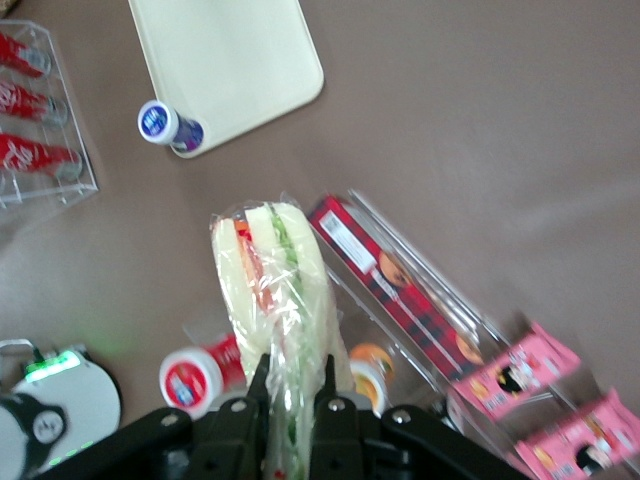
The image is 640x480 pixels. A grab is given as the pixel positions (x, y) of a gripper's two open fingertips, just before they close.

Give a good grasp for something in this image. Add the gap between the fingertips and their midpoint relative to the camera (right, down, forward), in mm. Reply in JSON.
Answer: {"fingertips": [[160, 151], [178, 102]], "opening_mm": 77, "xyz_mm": [-225, -165, 556]}

